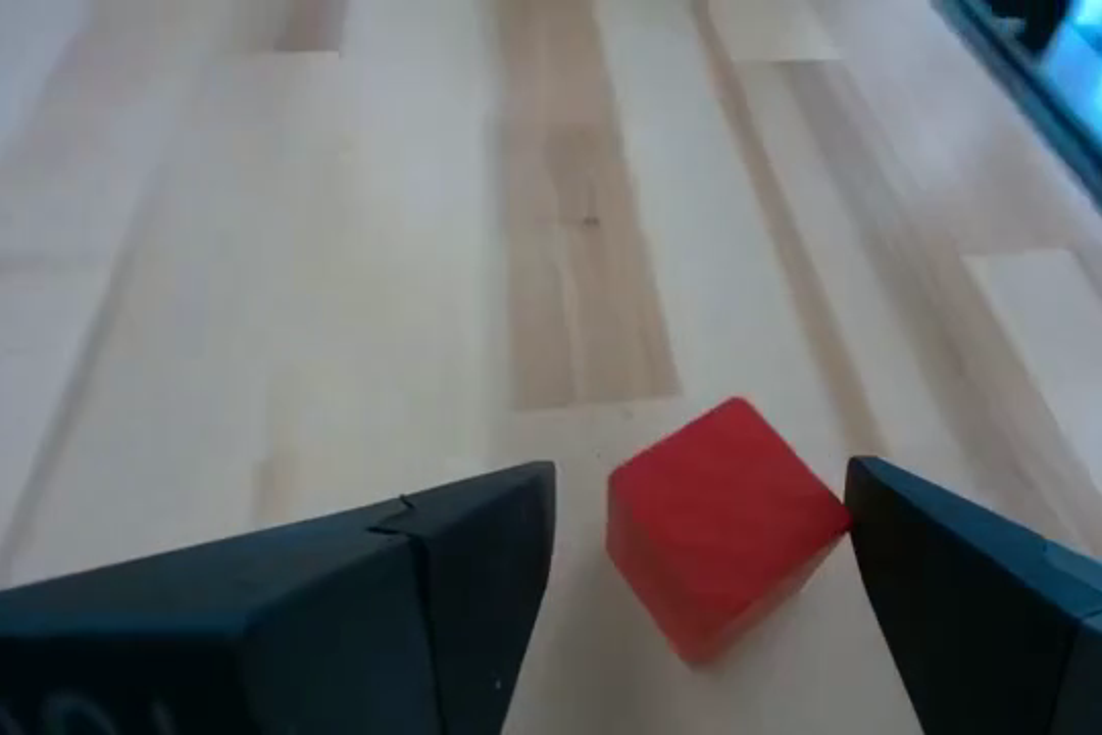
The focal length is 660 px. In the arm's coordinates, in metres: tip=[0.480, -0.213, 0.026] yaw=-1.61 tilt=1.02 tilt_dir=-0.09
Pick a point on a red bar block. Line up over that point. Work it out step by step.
Red bar block: pixel (725, 523)
Going straight down, the gripper lands at: (700, 489)
Error right in the picture ≈ 0.002 m
Error up in the picture ≈ -0.009 m
Picture right, in the arm's axes = (cos(yaw), sin(yaw)) = (cos(-1.61), sin(-1.61)) = (-0.039, -0.999)
Picture up, in the arm's axes = (-sin(yaw), cos(yaw)) = (0.999, -0.039)
Move = error right · picture right + error up · picture up = 0.002 · (-0.039, -0.999) + (-0.009) · (0.999, -0.039) = (-0.009, -0.002) m
New position = tip + move = (0.480, -0.213) + (-0.009, -0.002) = (0.471, -0.215) m
Length of the move = √((-0.009)² + (-0.002)²) = 0.009 m
Lined up before the move (within 0.02 m)? 0.009 < 0.02, so yes
